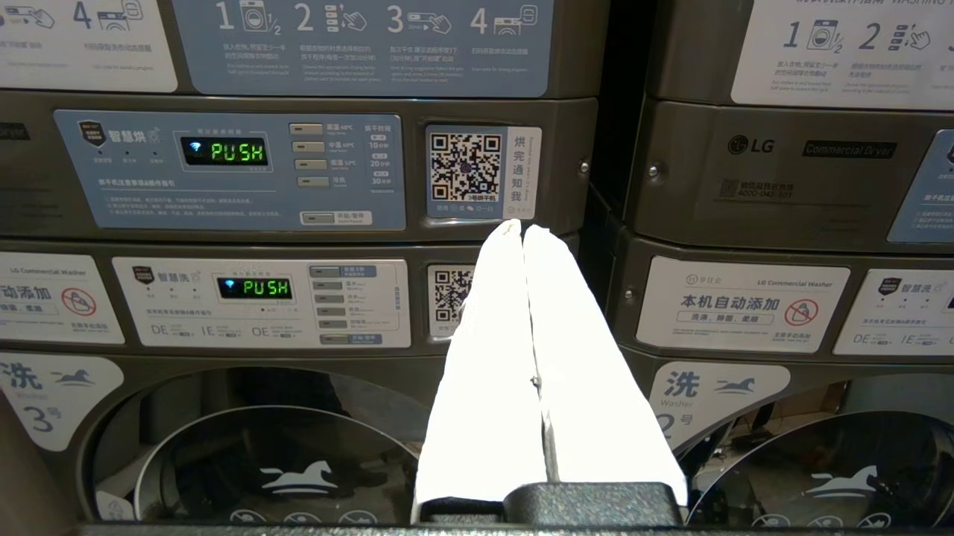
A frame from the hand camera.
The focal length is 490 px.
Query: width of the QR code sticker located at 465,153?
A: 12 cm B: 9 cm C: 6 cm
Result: C
